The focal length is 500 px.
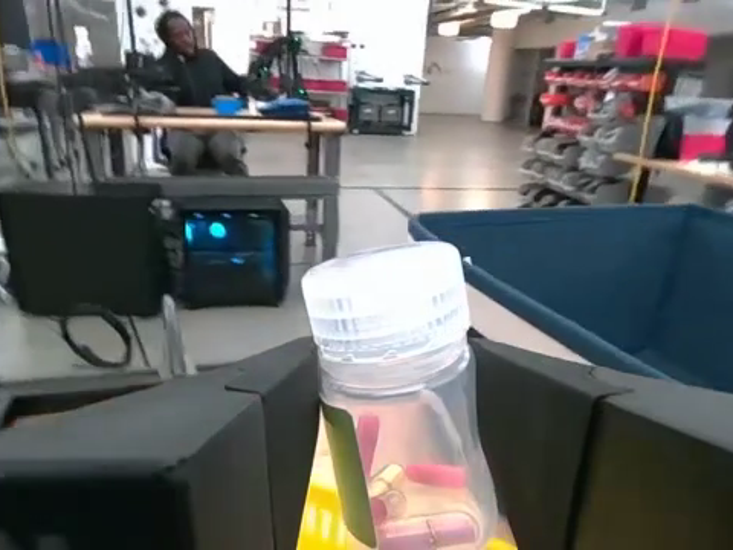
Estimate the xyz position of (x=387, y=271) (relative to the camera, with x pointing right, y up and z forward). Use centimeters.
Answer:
(0.4, 0.1, 9.6)

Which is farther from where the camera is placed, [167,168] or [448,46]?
[448,46]

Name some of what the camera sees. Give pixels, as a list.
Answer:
- clear vial (391, 388)

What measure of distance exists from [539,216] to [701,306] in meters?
0.154

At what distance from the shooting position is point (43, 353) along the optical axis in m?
1.826

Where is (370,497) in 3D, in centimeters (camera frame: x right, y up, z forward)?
(0.1, -4.5, 9.9)

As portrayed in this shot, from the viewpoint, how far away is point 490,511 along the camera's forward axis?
9.8 cm

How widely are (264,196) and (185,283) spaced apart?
0.548 metres

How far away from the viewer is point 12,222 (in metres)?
1.875

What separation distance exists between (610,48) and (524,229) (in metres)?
2.807

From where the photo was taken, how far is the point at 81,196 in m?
1.901

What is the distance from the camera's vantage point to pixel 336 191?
2.551m

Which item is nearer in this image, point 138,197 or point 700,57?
point 138,197

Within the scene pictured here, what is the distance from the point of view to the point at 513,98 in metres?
5.022

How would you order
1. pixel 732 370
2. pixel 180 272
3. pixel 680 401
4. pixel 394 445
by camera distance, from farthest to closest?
pixel 180 272 > pixel 732 370 > pixel 394 445 > pixel 680 401

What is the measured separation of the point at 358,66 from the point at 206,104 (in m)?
2.506

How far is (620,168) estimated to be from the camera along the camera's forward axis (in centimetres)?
260.3

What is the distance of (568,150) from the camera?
2941mm
